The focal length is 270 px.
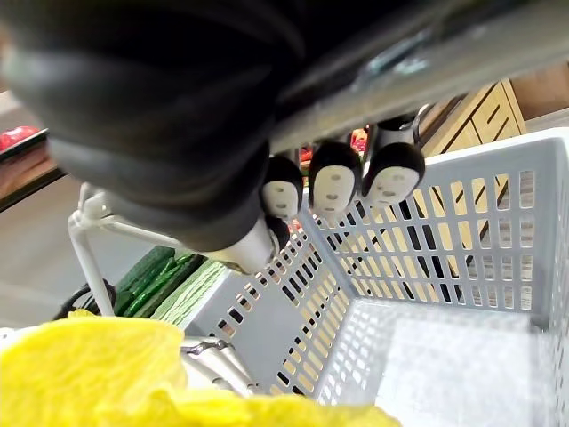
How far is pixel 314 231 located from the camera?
1.091 ft

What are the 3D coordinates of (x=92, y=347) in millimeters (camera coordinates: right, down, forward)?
(-54, 36, 78)

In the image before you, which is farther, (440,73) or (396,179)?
(396,179)

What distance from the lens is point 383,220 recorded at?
26.9 cm

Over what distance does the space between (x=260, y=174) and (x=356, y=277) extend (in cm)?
31.8

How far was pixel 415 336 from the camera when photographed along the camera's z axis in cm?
30.5

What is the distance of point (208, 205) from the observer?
68 millimetres

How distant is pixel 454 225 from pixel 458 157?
61 mm

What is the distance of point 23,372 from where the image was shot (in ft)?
0.216

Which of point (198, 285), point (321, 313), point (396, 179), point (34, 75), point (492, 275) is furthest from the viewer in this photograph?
point (198, 285)

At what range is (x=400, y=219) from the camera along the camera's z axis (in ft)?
0.868

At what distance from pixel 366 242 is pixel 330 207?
0.744ft

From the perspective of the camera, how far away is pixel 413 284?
12.36 inches

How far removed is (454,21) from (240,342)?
0.277m

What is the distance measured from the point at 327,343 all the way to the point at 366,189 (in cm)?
30.1

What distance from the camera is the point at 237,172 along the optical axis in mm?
65

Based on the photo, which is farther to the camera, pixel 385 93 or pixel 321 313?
pixel 321 313

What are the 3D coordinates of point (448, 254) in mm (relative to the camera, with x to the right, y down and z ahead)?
(169, 32, 265)

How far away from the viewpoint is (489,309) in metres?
0.280

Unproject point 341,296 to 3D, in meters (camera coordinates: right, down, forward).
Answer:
(0.089, 0.103, 0.373)

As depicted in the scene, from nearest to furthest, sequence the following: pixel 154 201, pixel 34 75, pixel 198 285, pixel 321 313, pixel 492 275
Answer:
pixel 34 75
pixel 154 201
pixel 492 275
pixel 321 313
pixel 198 285

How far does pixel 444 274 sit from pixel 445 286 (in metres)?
0.021

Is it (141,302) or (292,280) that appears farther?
(141,302)
